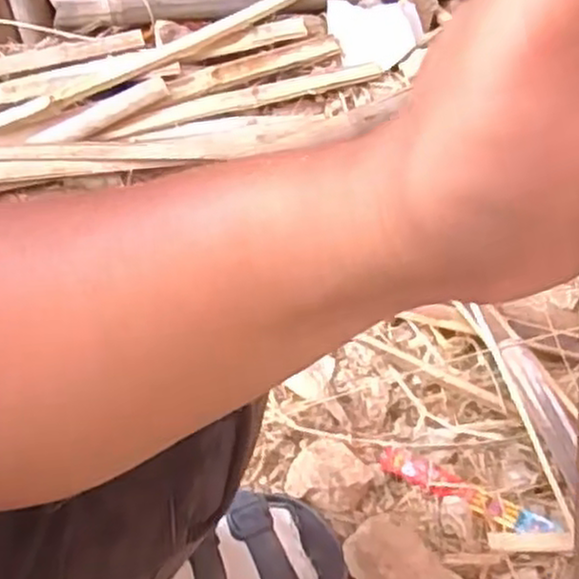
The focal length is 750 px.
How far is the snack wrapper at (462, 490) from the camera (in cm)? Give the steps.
Opposite edges: (383, 449), (556, 532)
Actual size ≈ 18.1 cm
Size in the image = √((556 - 383)² + (532 - 449)²) = 192 px
Distance from the camera = focal length · actual size / size in the image = 750 · 18.1 / 192 = 70.7 cm
